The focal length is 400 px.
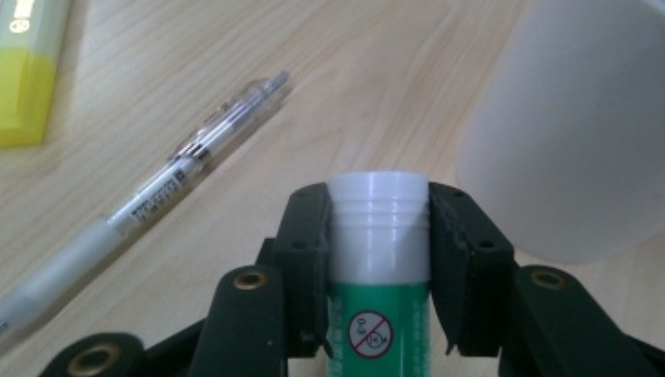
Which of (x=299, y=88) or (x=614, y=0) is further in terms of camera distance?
(x=299, y=88)

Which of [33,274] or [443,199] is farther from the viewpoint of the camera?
[33,274]

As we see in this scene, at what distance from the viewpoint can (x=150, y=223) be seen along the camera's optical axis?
14.6 centimetres

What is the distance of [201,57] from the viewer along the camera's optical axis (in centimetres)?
19.0

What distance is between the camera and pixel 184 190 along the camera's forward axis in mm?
154

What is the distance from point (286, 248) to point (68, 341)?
97mm

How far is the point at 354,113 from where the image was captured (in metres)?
0.180

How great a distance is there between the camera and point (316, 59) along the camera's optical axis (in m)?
0.195

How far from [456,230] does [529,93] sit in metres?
0.057

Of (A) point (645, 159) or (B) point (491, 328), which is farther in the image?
(A) point (645, 159)

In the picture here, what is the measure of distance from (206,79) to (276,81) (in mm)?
35

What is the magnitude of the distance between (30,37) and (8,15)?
0.058ft

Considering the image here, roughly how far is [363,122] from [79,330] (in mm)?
132

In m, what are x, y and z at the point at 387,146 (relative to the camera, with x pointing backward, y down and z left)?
(-0.172, -0.018, -0.024)

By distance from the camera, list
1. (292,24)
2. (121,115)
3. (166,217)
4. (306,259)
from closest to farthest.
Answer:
(306,259) → (166,217) → (121,115) → (292,24)

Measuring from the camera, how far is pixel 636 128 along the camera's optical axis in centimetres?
9.3

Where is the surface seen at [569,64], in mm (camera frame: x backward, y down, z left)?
(-97, -31, -59)

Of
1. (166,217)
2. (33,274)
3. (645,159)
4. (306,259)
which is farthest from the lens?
(166,217)

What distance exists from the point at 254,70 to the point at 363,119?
58 millimetres

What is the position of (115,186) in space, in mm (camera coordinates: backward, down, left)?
(-152, -1, 84)

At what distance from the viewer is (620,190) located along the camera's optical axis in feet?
0.359

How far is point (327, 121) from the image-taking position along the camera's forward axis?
0.579ft

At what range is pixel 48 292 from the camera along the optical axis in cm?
12.4
